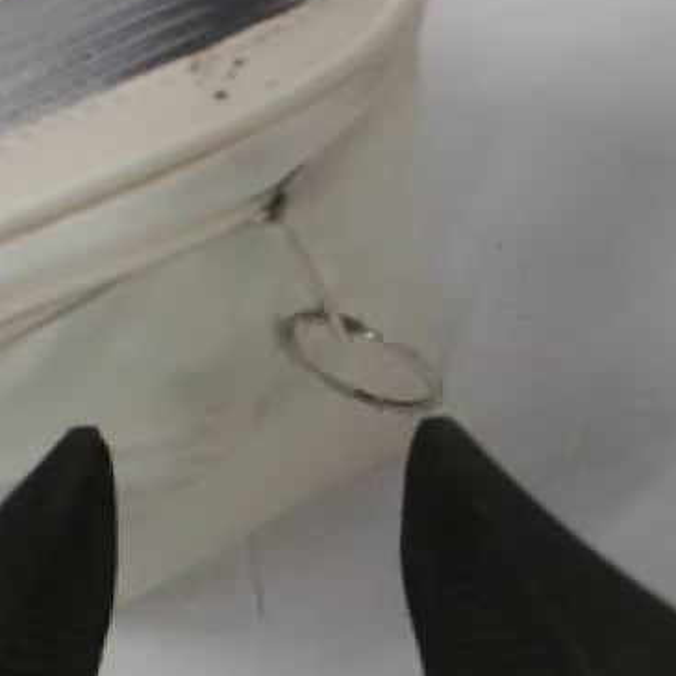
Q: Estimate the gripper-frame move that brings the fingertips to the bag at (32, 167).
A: 2.9 centimetres left, 4.1 centimetres up, 1.7 centimetres forward
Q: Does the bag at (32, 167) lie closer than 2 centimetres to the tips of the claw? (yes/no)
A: No
